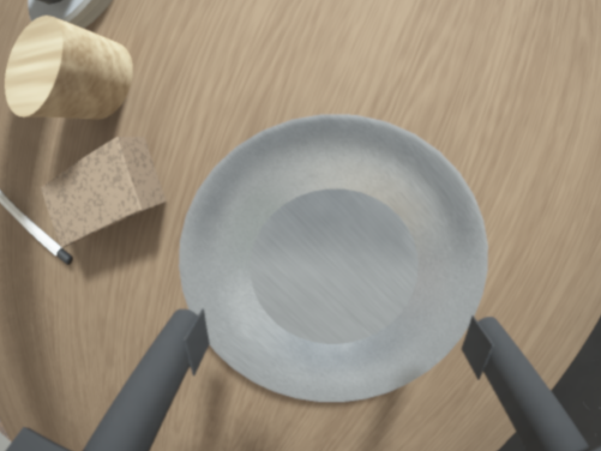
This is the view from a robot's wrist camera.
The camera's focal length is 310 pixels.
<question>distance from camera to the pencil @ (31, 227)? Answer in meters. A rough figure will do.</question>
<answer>approximately 0.18 meters</answer>
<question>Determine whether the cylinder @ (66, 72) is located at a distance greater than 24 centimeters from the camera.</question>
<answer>no</answer>
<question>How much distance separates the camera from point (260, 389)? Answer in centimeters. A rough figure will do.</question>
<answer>approximately 20 centimeters</answer>
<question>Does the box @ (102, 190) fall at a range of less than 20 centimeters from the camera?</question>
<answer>yes</answer>
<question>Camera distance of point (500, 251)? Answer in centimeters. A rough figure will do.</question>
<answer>approximately 16 centimeters</answer>
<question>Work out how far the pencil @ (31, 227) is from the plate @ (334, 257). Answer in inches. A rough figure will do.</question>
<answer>approximately 9 inches</answer>
